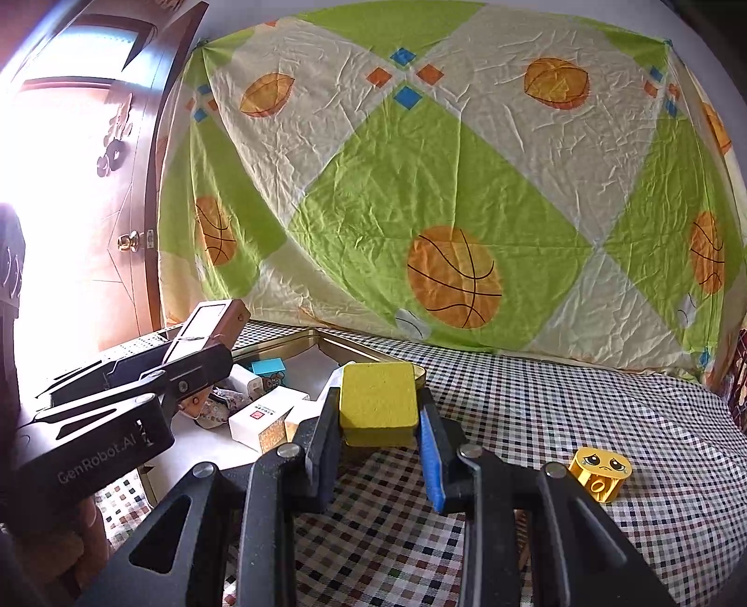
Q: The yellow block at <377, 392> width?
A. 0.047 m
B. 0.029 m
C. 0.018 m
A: B
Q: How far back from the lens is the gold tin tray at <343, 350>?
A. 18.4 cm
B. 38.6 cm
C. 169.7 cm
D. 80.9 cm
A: B
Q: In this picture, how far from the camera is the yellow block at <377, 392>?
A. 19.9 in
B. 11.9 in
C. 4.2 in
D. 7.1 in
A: C
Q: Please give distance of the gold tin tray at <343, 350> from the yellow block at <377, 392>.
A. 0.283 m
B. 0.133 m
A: A
